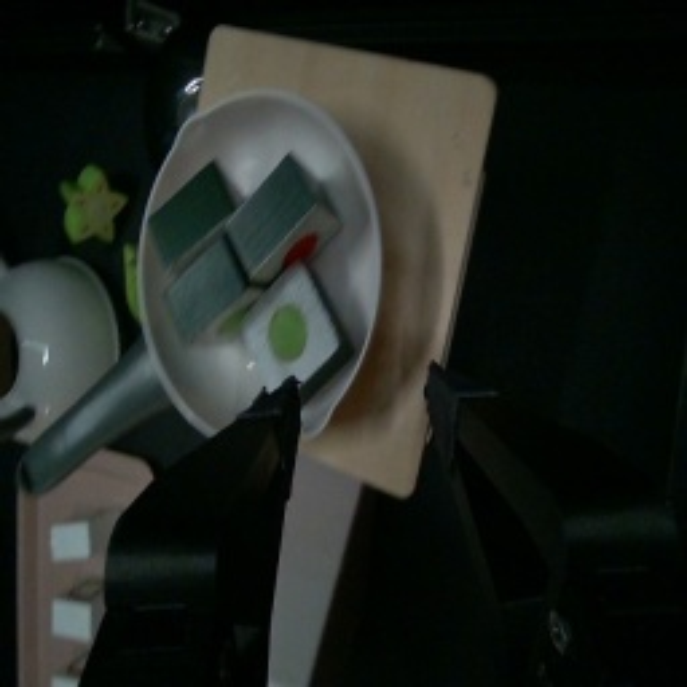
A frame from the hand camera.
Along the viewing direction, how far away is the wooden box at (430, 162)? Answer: Around 19.5 centimetres.
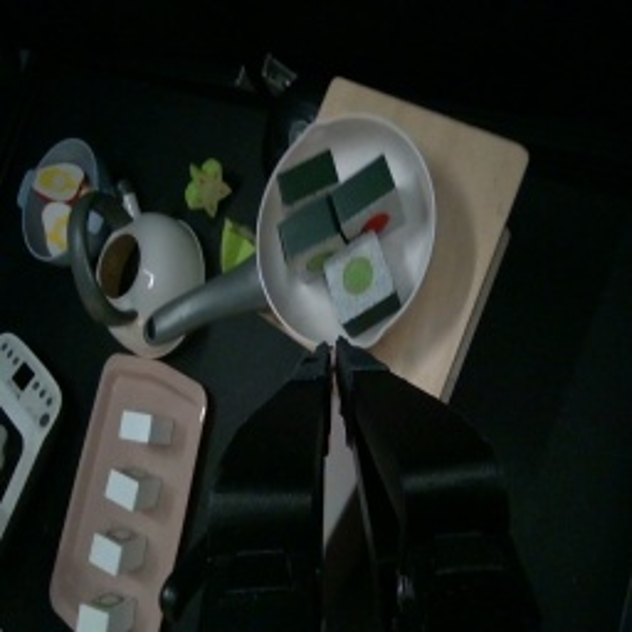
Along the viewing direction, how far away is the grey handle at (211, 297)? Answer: Around 26.7 centimetres.
